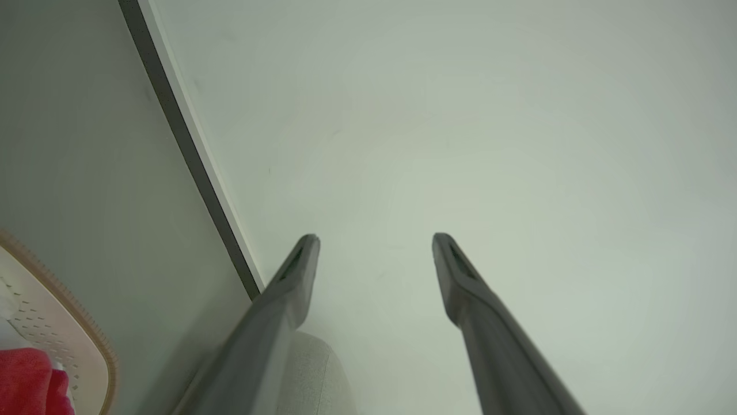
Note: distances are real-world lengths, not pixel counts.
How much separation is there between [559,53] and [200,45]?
2.264 ft

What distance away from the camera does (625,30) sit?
47.8cm

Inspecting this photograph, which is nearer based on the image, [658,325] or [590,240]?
[590,240]

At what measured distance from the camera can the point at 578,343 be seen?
3.060ft

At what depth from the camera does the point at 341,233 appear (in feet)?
2.476

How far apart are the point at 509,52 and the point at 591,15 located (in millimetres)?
146

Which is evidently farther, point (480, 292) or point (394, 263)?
point (394, 263)

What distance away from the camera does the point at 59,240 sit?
0.396 meters

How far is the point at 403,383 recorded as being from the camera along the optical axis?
1.123 meters

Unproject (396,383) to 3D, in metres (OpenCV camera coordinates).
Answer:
(0.111, 0.666, 1.126)

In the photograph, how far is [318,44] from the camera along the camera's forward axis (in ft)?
1.724

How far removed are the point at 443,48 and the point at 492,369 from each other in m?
0.588

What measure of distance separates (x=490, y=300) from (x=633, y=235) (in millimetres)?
896

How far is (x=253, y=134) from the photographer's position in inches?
24.63

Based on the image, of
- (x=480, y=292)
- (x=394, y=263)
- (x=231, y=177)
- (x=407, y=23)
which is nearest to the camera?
(x=480, y=292)

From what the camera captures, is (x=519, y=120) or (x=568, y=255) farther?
(x=568, y=255)

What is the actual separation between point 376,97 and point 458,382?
1096 mm

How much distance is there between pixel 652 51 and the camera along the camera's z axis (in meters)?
0.488

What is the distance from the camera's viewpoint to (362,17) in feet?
1.639

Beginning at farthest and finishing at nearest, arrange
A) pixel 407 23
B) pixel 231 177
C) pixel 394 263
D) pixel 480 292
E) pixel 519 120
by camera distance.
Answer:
1. pixel 394 263
2. pixel 231 177
3. pixel 519 120
4. pixel 407 23
5. pixel 480 292

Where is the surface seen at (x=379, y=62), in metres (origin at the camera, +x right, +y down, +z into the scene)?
(0.020, -0.304, 0.536)

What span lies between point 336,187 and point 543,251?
57.3 cm

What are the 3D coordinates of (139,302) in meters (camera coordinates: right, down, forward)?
(-0.444, 0.160, 0.525)
